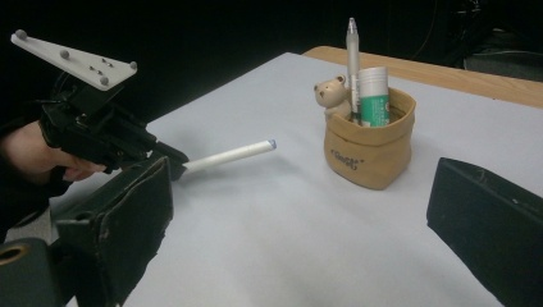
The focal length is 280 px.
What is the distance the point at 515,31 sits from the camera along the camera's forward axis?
148.9 cm

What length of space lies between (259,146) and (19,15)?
28.56 inches

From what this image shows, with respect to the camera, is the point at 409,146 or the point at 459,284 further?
the point at 409,146

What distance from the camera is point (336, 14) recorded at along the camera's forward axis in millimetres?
1459

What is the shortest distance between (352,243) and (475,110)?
234 millimetres

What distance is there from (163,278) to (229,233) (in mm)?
70

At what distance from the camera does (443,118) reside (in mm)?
328

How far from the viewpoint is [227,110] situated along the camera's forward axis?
18.38 inches

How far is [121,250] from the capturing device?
63 mm

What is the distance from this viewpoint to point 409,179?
0.271 meters

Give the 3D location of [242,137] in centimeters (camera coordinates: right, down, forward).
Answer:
(-4.0, -2.2, 39.4)

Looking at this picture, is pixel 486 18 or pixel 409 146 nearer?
pixel 409 146

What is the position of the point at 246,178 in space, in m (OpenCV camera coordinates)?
(-0.029, 0.030, 0.327)

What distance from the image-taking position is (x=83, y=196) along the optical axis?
0.369 m

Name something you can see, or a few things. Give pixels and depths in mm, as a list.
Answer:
- pen (351, 56): 268 mm
- small tan pouch (368, 154): 244 mm
- green-and-white tube (373, 96): 250 mm

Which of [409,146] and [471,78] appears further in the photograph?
[471,78]

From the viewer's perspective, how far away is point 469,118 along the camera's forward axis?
1.047 ft

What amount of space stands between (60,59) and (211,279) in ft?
0.736
